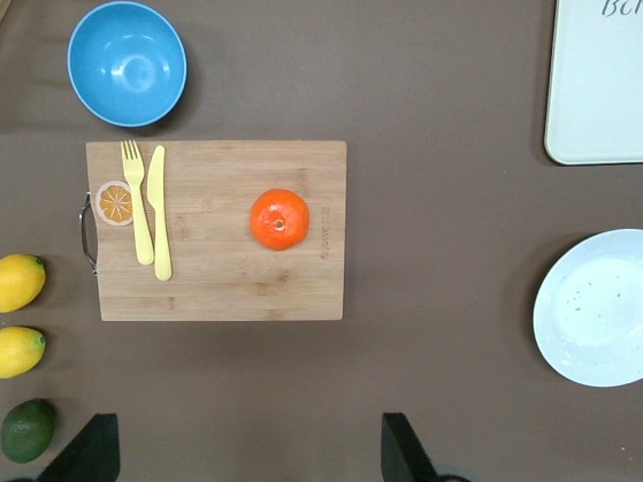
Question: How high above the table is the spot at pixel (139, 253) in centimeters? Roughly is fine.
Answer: 2 centimetres

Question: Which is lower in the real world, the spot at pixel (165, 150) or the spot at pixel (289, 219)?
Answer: the spot at pixel (165, 150)

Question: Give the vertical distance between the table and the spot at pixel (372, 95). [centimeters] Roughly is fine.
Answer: 0 centimetres

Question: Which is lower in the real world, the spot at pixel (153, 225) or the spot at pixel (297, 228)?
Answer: the spot at pixel (153, 225)

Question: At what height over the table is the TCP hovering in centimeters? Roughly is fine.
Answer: 44 centimetres

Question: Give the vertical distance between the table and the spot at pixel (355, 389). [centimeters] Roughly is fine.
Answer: 0 centimetres

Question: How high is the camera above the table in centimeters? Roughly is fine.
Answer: 59 centimetres

